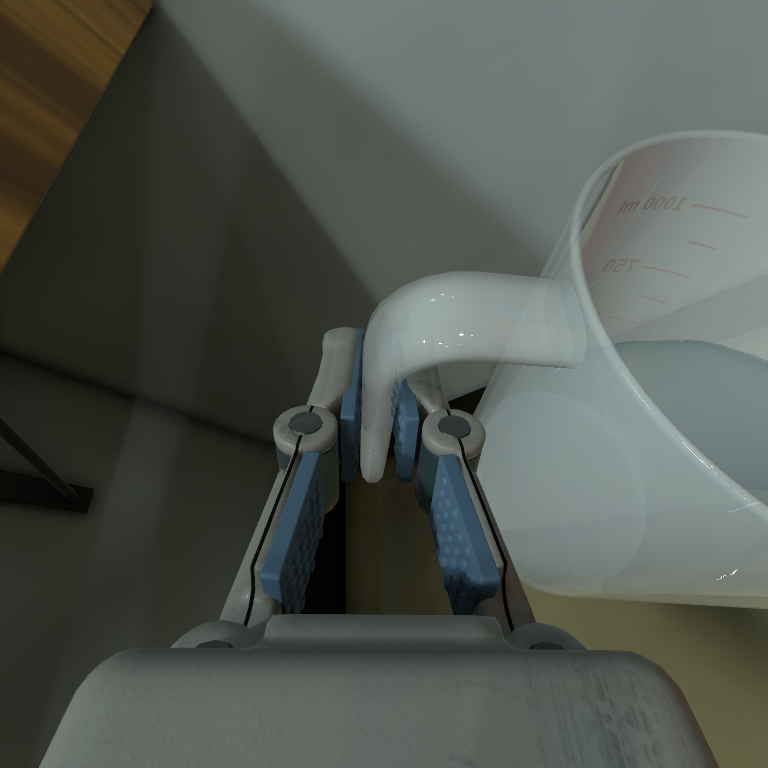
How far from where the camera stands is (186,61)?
0.274 meters

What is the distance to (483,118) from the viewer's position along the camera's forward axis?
0.312 m

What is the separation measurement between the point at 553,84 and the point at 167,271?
360 millimetres

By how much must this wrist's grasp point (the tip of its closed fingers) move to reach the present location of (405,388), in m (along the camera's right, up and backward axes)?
(0.008, -0.001, 0.021)

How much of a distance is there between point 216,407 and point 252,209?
367mm

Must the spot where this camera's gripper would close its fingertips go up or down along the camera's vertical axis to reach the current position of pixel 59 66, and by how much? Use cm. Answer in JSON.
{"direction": "up", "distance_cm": 13.0}

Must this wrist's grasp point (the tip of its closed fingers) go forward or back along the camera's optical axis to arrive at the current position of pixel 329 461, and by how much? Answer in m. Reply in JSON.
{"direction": "back", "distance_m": 0.034}

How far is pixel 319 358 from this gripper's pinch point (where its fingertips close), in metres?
0.429

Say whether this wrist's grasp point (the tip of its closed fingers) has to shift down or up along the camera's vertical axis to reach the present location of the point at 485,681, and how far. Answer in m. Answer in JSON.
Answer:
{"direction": "down", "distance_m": 0.033}

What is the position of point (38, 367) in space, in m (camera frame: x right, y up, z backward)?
(-0.425, 0.020, -0.536)

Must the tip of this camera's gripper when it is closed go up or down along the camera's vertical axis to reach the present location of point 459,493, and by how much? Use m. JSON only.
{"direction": "down", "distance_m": 0.022}

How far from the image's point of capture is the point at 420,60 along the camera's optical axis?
0.280 meters

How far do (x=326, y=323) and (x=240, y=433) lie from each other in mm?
329

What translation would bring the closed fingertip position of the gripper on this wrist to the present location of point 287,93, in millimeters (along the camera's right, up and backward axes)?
(-63, 195, -156)

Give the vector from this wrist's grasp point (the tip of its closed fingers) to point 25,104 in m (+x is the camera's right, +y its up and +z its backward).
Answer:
(-0.130, 0.103, -0.024)

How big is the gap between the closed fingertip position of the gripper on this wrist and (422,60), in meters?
0.254

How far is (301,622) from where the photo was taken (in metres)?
0.058

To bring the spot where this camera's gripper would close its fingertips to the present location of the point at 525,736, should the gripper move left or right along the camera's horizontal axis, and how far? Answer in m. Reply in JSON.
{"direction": "right", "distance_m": 0.017}

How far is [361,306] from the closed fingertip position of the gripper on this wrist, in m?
0.352

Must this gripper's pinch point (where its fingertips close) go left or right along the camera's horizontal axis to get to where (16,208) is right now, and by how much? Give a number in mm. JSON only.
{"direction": "left", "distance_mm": 120}
